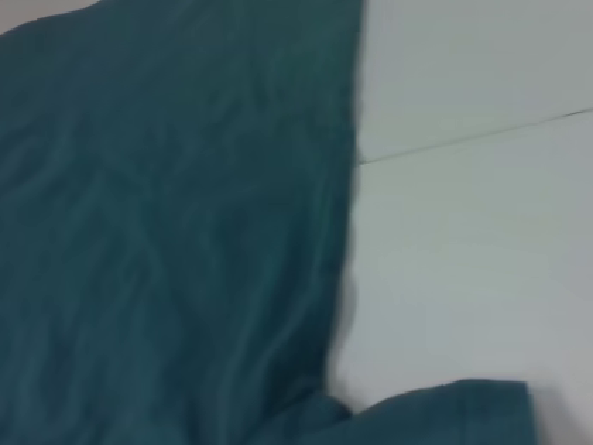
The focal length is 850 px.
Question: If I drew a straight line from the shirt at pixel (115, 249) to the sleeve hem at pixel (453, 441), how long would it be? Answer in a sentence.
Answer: The Euclidean distance from the shirt at pixel (115, 249) to the sleeve hem at pixel (453, 441) measures 21.7 cm.

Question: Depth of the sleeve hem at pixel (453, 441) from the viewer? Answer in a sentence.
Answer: In camera coordinates, the sleeve hem at pixel (453, 441) has a depth of 27.6 cm.

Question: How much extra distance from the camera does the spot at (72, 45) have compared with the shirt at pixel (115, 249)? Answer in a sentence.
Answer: The spot at (72, 45) sits deeper in the scene than the shirt at pixel (115, 249), by 22.5 cm.

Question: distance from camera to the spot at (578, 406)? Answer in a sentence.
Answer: Seen from the camera, the spot at (578, 406) lies at a depth of 27.0 cm.

